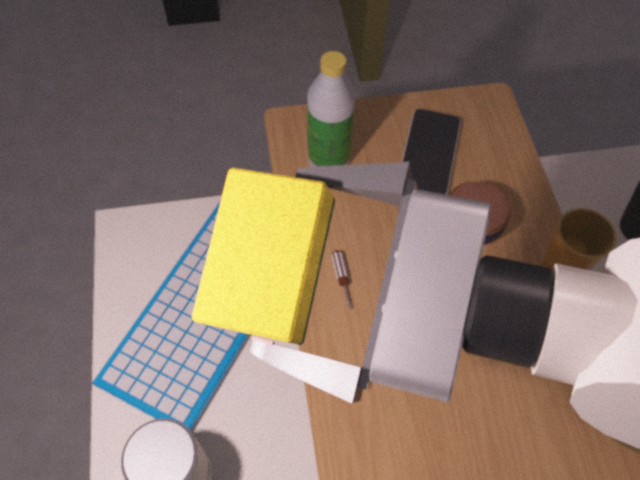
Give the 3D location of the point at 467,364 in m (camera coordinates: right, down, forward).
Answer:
(0.178, 0.151, 0.783)

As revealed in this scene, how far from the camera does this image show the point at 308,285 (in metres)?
0.419

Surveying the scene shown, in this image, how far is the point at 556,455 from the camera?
73.1 centimetres

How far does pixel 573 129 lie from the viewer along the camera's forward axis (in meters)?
1.890

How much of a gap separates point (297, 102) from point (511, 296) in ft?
5.347

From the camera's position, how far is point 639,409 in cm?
34.6

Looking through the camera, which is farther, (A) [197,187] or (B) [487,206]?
(A) [197,187]

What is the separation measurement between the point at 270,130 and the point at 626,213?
1.664ft

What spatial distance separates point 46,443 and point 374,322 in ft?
4.158

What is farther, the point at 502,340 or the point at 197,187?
the point at 197,187

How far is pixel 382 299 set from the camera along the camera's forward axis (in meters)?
0.401

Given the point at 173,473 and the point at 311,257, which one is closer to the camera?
the point at 311,257

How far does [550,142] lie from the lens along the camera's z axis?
1865 millimetres

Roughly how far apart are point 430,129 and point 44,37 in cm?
157.8

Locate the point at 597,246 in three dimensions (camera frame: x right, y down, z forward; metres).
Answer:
(0.340, 0.008, 0.794)

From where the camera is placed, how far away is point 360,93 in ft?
6.391

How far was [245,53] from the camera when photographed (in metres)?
2.024
